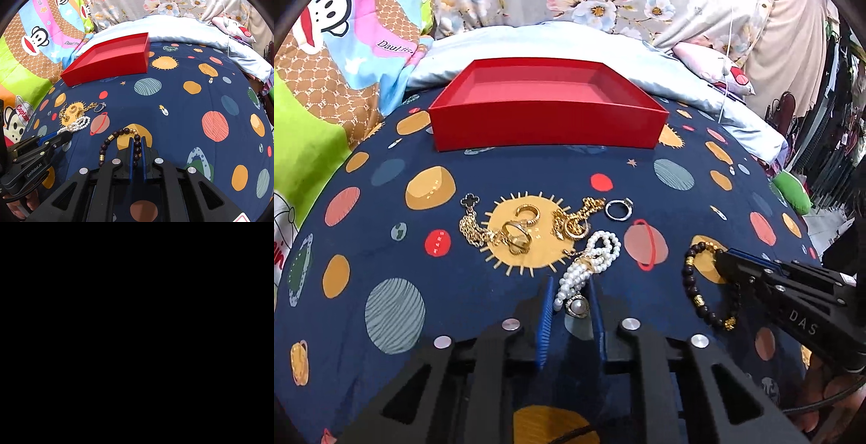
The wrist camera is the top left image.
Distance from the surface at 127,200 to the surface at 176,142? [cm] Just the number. 8.9
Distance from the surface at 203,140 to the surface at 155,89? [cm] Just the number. 11.2
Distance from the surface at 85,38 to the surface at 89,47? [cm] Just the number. 27.2
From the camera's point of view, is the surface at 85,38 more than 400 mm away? yes
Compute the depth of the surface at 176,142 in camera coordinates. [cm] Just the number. 11.8
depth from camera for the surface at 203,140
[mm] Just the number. 110
